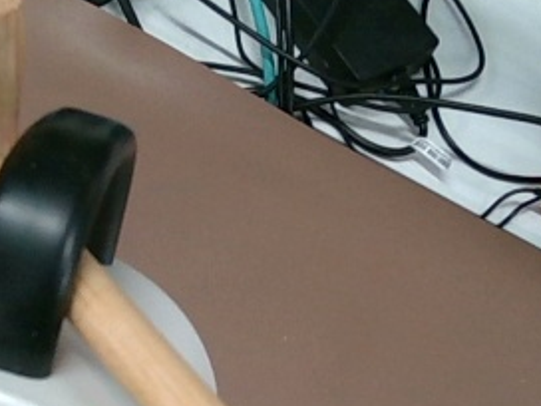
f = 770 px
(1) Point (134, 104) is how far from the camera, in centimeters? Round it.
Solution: 51 cm.
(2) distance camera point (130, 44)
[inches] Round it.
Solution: 21 in.
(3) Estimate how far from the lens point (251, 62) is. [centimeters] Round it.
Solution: 56 cm.
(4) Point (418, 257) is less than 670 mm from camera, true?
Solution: Yes.
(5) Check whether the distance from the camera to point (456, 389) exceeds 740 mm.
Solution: No.
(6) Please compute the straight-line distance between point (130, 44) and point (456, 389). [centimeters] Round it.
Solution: 31 cm.
